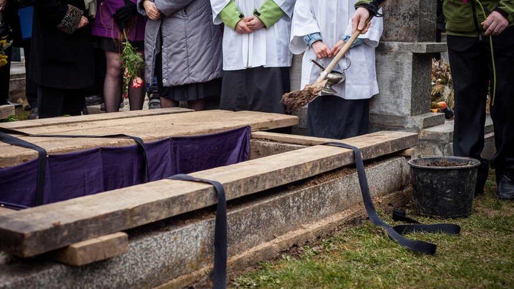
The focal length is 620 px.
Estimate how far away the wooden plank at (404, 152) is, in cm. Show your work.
Edge pixels: (395, 154), (414, 151)
Physical size ~ 13.2 cm
Size in the image = sqrt((414 - 395)**2 + (154 - 151)**2) = 19 px
Distance from the camera = focal length * physical size / size in the image = 620 * 13.2 / 19 = 430.7 cm
